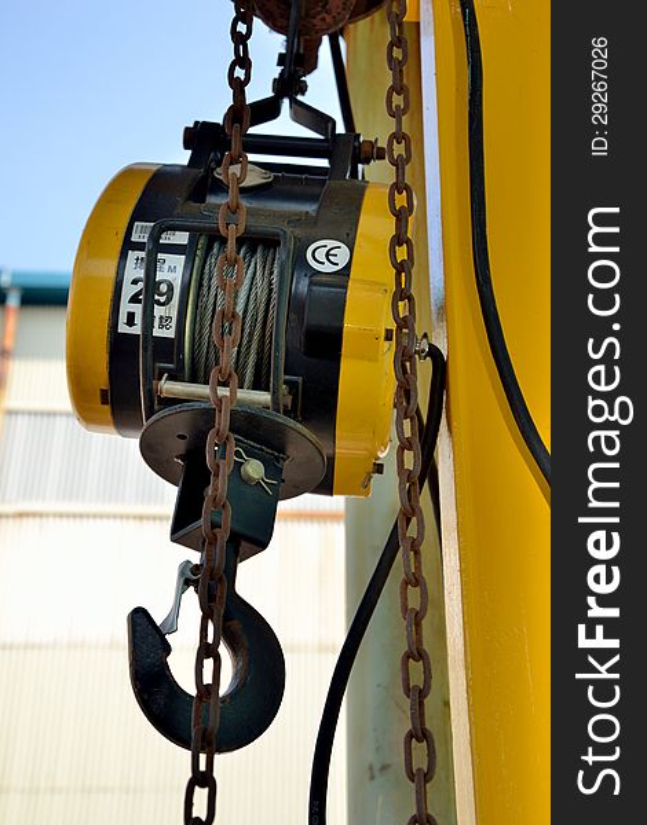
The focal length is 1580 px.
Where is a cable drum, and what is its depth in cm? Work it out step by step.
Location: (248, 310)
Endpoints: (240, 385), (248, 241)
Apparent span = √((248 - 240)² + (385 - 241)²) = 144 px
Real span ≈ 13.0 cm
Depth = focal length × real span / apparent span = 1580 × 13.0 / 144 = 142.6 cm
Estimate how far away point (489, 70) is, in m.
1.545
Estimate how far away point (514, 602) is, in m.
1.319
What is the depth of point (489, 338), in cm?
140.7
